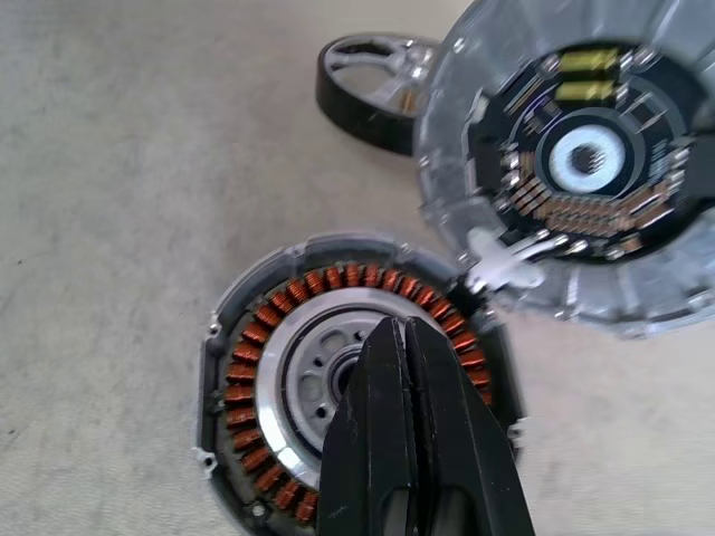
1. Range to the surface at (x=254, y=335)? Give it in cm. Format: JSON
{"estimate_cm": 10.2}
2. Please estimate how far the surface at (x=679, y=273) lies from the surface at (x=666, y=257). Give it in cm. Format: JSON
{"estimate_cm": 0.4}
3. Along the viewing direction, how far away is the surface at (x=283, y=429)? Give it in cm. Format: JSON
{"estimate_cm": 9.4}
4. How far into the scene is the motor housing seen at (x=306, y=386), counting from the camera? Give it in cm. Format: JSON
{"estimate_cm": 10.1}
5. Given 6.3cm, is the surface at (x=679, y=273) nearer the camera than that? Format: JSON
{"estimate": false}
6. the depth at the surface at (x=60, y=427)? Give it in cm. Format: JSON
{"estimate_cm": 10.3}
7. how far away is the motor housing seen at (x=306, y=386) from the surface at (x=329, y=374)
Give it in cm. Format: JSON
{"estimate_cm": 0.6}
